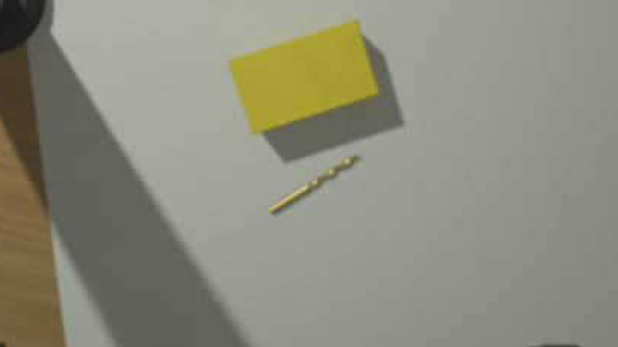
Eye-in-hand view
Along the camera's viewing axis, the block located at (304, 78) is 336mm out.
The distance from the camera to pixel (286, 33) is 366mm.
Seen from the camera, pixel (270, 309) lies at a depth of 408mm.
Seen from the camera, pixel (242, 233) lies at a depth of 395mm.
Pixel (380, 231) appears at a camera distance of 397mm.
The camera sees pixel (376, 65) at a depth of 372mm.
